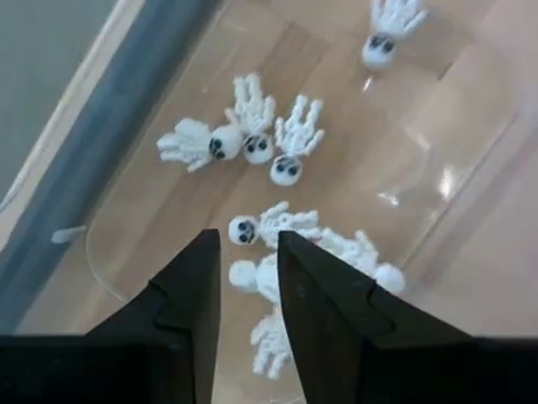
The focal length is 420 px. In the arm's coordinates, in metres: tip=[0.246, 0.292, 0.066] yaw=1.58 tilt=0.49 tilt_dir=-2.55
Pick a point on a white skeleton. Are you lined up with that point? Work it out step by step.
White skeleton: pixel (399, 17)
Where the gripper would land: (282, 229)
Offset right in the picture: about 0.047 m
Offset up in the picture: about 0.083 m
Picture right, in the arm's axes = (cos(yaw), sin(yaw)) = (cos(1.58), sin(1.58)) = (-0.009, 1.000)
Picture up, in the arm's axes = (-sin(yaw), cos(yaw)) = (-1.000, -0.009)
Move = offset right * picture right + offset up * picture up = 0.047 * (-0.009, 1.000) + 0.083 * (-1.000, -0.009) = (-0.083, 0.046) m
Goal = tip + move = (0.246, 0.292) + (-0.083, 0.046) = (0.163, 0.338) m
Length of the move = sqrt((-0.083)^2 + 0.046^2) = 0.095 m
Lined up (within 0.02 m)? 0.095 >= 0.02, so no
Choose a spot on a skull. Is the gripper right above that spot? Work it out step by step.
Skull: pixel (287, 166)
Where the gripper would land: (282, 229)
Offset right in the picture: about 0.004 m
Offset up in the picture: about 0.025 m
Picture right, in the arm's axes = (cos(yaw), sin(yaw)) = (cos(1.58), sin(1.58)) = (-0.009, 1.000)
Picture up, in the arm's axes = (-sin(yaw), cos(yaw)) = (-1.000, -0.009)
Move = offset right * picture right + offset up * picture up = 0.004 * (-0.009, 1.000) + 0.025 * (-1.000, -0.009) = (-0.025, 0.004) m
Goal = tip + move = (0.246, 0.292) + (-0.025, 0.004) = (0.221, 0.296) m
Length of the move = sqrt((-0.025)^2 + 0.004^2) = 0.025 m
Lined up (within 0.02 m)? 0.025 >= 0.02, so no
